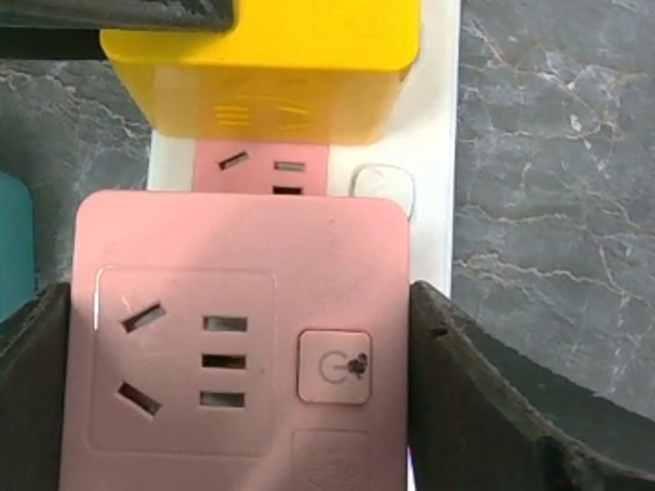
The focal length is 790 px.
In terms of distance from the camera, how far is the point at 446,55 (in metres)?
0.207

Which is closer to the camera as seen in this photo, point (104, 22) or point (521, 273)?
point (104, 22)

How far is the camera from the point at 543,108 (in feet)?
0.778

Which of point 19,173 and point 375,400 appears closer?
point 375,400

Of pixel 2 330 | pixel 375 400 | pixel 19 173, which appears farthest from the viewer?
pixel 19 173

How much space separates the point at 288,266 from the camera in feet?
0.443

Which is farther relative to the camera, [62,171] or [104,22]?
[62,171]

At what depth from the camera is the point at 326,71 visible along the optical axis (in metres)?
0.144

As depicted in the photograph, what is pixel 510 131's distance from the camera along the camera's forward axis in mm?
236

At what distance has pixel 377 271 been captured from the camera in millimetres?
137

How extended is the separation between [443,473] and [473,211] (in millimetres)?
124

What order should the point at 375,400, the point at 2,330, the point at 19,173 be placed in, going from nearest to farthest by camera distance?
the point at 2,330, the point at 375,400, the point at 19,173

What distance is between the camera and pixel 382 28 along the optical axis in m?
0.142

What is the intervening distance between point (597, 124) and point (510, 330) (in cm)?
6.6

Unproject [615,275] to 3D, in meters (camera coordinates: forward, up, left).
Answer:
(0.234, -0.008, -0.081)

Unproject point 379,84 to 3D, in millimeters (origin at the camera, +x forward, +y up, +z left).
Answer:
(150, 31, -9)

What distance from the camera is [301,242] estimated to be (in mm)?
136

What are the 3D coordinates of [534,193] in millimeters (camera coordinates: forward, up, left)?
(234, 15, -59)

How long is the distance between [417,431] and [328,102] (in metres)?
0.069

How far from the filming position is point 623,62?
24.1 cm

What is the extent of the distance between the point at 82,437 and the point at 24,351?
0.028 meters

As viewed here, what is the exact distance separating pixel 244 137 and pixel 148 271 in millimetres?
68

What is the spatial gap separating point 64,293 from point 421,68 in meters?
0.114
